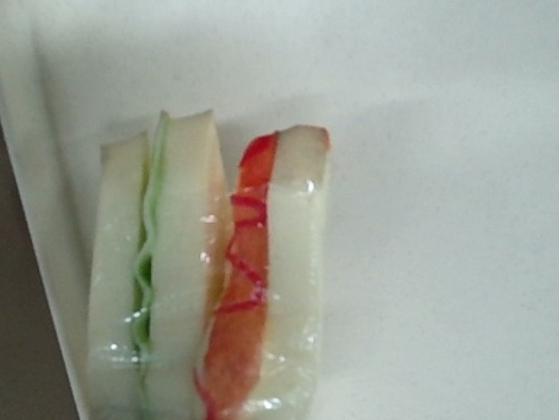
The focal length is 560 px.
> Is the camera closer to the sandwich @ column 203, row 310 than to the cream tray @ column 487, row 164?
Yep
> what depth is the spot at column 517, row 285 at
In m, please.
It's about 0.207m away.
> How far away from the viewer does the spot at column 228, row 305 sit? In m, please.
Around 0.110m.
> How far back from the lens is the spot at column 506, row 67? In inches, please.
About 7.0in from the camera.
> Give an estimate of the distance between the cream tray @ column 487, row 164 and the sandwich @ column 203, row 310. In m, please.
Somewhere around 0.120m.
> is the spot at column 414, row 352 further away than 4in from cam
Yep
